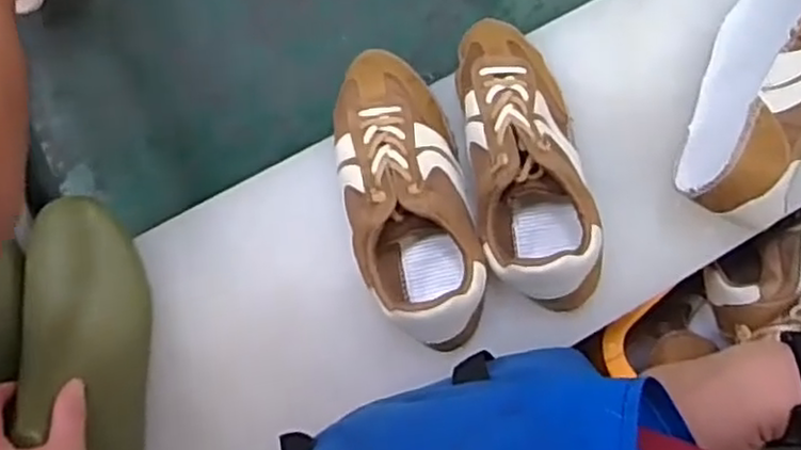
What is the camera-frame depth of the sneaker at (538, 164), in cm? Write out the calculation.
Opposite edges: (494, 20), (559, 311)
Physical span across the line of sight ~ 23.1 cm
Span in pixels = sqrt((559 - 494)**2 + (311 - 20)**2) = 298 px
Focal length ~ 740 px
Depth = focal length * physical span / span in pixels = 740 * 23.1 / 298 = 57.4 cm
